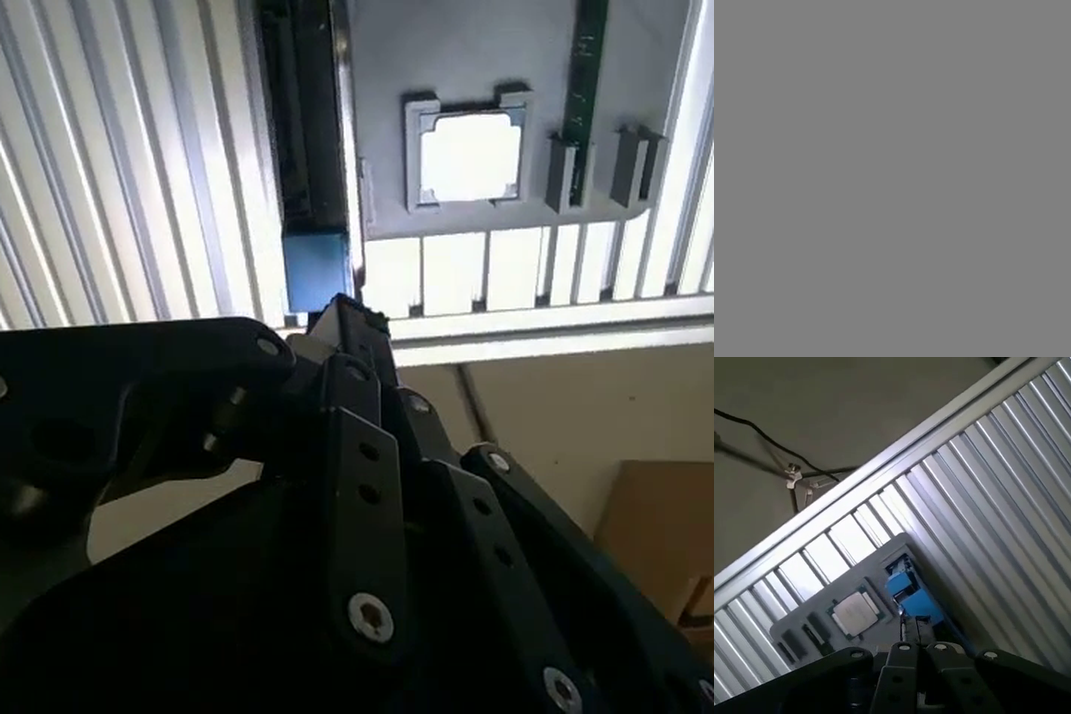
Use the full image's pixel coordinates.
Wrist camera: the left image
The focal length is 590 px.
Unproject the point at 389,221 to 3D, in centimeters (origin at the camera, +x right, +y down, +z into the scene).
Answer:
(1.8, -7.6, 33.1)

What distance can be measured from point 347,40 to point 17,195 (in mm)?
248

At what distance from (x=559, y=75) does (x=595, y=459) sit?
139.4 cm

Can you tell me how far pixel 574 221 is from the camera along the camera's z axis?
0.338m

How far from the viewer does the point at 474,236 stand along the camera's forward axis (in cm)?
34.7

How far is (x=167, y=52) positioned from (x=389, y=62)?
0.365 feet

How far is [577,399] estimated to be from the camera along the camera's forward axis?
1424 millimetres

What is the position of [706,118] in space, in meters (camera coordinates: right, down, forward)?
(0.187, -0.128, 0.320)

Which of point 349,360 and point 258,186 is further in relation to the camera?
point 258,186

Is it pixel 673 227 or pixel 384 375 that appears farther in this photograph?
pixel 673 227

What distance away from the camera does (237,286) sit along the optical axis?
1.170 feet

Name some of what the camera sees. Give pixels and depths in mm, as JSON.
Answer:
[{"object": "disk", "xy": [314, 268], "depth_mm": 183}, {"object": "small square silver chip", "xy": [468, 157], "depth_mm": 302}]

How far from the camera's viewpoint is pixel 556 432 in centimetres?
147.2

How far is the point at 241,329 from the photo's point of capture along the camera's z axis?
0.105 meters

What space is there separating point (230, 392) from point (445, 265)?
10.86 inches

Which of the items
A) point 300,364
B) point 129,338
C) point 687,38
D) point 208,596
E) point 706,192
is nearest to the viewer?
point 208,596

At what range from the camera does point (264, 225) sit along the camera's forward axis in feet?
1.107

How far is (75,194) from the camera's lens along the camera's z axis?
1.056ft
